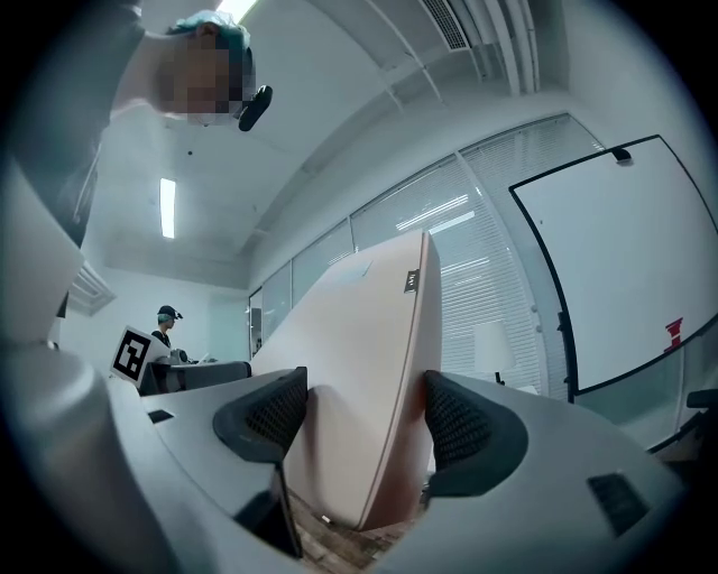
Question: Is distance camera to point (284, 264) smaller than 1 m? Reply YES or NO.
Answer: NO

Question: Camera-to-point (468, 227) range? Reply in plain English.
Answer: Its depth is about 0.92 m.

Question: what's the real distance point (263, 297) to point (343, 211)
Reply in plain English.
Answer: The distance is about 2.11 m.

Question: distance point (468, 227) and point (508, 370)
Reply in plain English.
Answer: I get 0.86 m.

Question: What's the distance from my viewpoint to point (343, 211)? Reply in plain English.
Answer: It's roughly 1.65 m from the lens.

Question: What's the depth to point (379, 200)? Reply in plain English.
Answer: Its depth is about 1.40 m.

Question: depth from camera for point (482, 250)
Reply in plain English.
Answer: I'd say 0.85 m.

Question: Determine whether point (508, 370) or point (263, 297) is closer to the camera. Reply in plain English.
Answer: Point (508, 370) sits closer.

